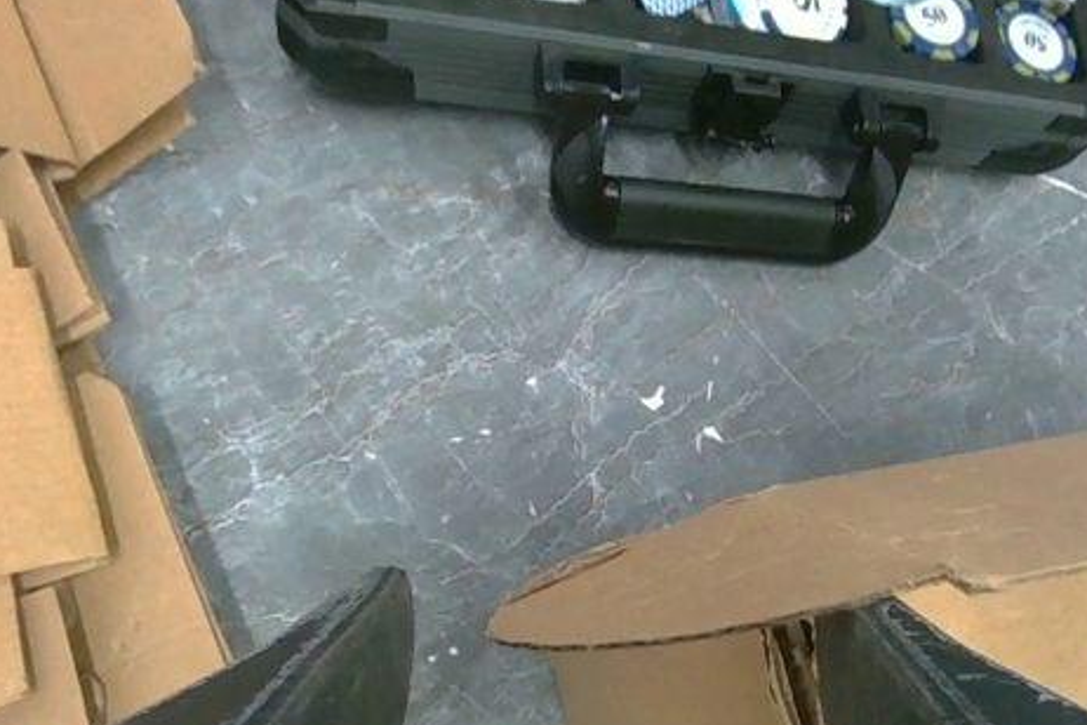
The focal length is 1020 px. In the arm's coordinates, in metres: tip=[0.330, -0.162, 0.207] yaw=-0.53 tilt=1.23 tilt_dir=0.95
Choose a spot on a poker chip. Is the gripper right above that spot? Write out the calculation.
Poker chip: at (935, 24)
Where the gripper would land: (475, 716)
Error right in the picture ≈ 0.162 m
Error up in the picture ≈ 0.260 m
Picture right, in the arm's axes = (cos(yaw), sin(yaw)) = (cos(-0.53), sin(-0.53)) = (0.863, -0.506)
Picture up, in the arm's axes = (-sin(yaw), cos(yaw)) = (0.506, 0.863)
Move = error right × picture right + error up × picture up = 0.162 × (0.863, -0.506) + 0.260 × (0.506, 0.863) = (0.271, 0.142) m
Target = tip + move = (0.330, -0.162) + (0.271, 0.142) = (0.601, -0.020) m
Distance to move = √(0.271² + 0.142²) = 0.306 m
Lined up (within 0.02 m)? 0.306 ≥ 0.02, so no
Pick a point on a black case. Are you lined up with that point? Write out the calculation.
Black case: at (589, 64)
Where the gripper would land: (475, 716)
Error right in the picture ≈ 0.023 m
Error up in the picture ≈ 0.213 m
Picture right, in the arm's axes = (cos(yaw), sin(yaw)) = (cos(-0.53), sin(-0.53)) = (0.863, -0.506)
Picture up, in the arm's axes = (-sin(yaw), cos(yaw)) = (0.506, 0.863)
Move = error right × picture right + error up × picture up = 0.023 × (0.863, -0.506) + 0.213 × (0.506, 0.863) = (0.128, 0.172) m
Target = tip + move = (0.330, -0.162) + (0.128, 0.172) = (0.458, 0.010) m
Distance to move = √(0.128² + 0.172²) = 0.214 m
Lined up (within 0.02 m)? 0.214 ≥ 0.02, so no
